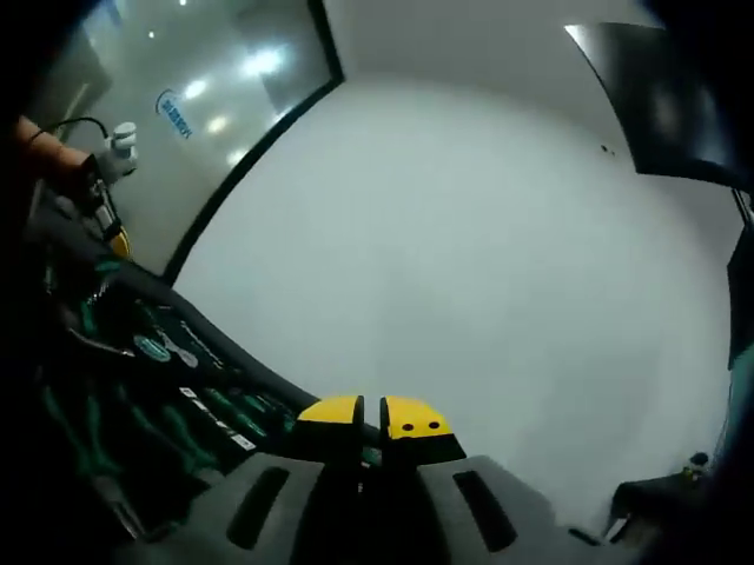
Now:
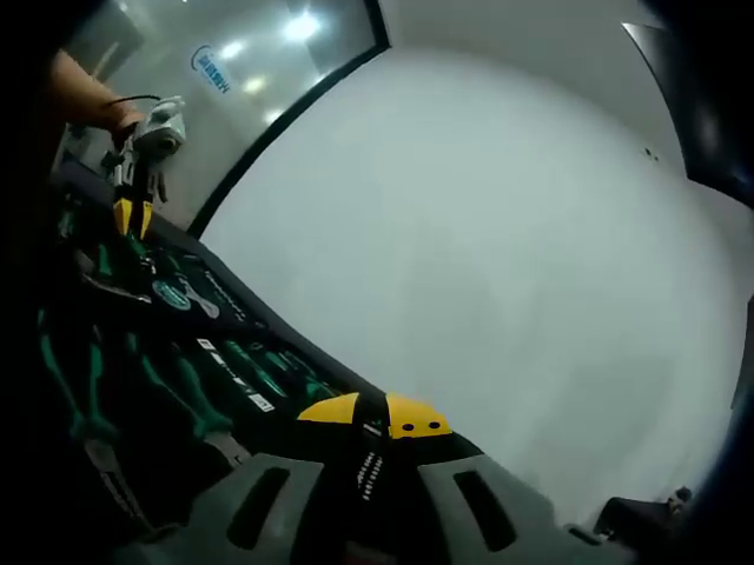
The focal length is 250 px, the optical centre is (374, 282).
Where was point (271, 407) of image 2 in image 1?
[253, 446]
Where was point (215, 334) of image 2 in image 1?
[195, 383]
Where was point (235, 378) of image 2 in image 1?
[217, 422]
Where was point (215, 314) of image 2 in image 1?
[194, 364]
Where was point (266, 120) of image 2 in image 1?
[230, 163]
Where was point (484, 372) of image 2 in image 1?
[463, 391]
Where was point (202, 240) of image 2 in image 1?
[174, 288]
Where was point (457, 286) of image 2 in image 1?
[425, 312]
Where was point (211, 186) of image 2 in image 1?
[181, 233]
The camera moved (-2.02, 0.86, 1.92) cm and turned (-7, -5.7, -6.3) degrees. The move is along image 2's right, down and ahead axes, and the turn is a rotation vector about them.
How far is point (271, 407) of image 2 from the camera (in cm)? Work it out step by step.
In image 1: (253, 446)
Lens distortion: too large to triangulate
Depth by eye ≈ 17.7 cm
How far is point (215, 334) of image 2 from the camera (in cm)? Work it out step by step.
In image 1: (195, 383)
Lens distortion: too large to triangulate
Depth by eye ≈ 22.6 cm
